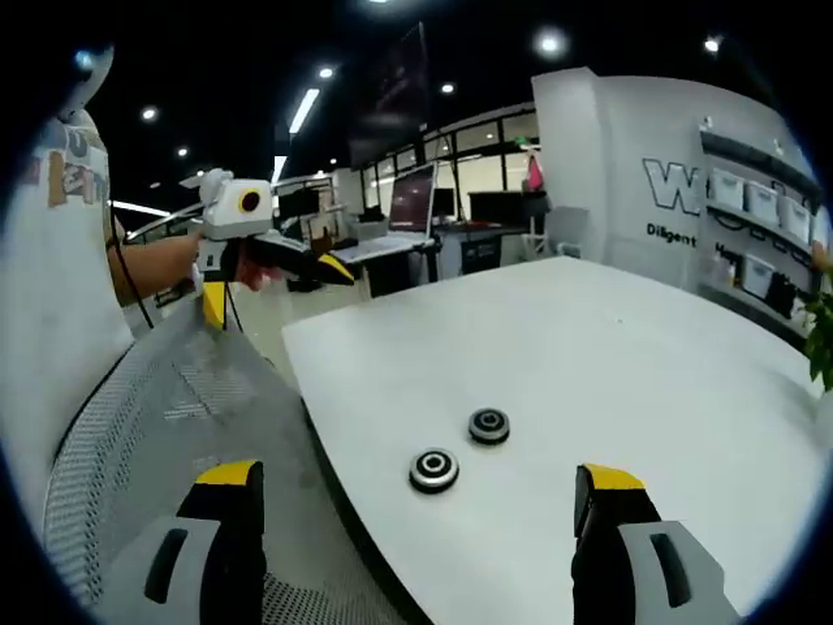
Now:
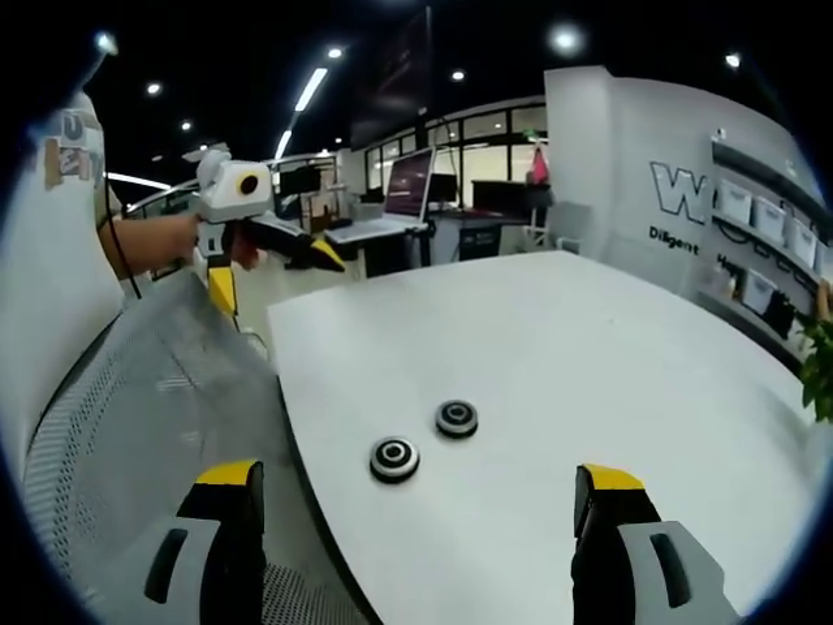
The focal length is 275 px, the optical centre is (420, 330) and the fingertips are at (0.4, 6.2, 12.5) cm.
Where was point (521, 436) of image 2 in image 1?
[549, 439]
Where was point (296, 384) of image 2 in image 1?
[322, 404]
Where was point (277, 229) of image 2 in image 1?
[282, 246]
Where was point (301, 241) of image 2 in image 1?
[307, 256]
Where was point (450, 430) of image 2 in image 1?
[484, 437]
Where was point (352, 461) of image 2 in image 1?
[391, 475]
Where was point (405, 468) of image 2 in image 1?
[446, 478]
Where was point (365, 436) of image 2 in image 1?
[401, 450]
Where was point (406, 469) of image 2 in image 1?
[447, 479]
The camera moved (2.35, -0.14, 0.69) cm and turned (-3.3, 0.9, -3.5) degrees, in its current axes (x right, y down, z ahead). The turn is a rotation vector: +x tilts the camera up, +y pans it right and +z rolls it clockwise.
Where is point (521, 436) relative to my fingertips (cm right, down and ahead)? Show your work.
In image 1: (549, 439)
Lens distortion: too large to triangulate
Depth ≈ 25.4 cm
Right of the camera ≈ 10.4 cm
Down from the camera ≈ 10.9 cm
From the fingertips = (right, down, depth) - fingertips = (10.4, 10.9, 25.4) - (0.4, 6.2, 12.5) = (10.0, 4.7, 12.9) cm
Is that point where the fingertips would close? no
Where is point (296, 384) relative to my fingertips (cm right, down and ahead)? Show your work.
In image 1: (322, 404)
Lens distortion: too large to triangulate
Depth ≈ 32.4 cm
Right of the camera ≈ -15.9 cm
Down from the camera ≈ 7.0 cm
From the fingertips = (right, down, depth) - fingertips = (-15.9, 7.0, 32.4) - (0.4, 6.2, 12.5) = (-16.3, 0.8, 19.9) cm
Is that point where the fingertips would close? no
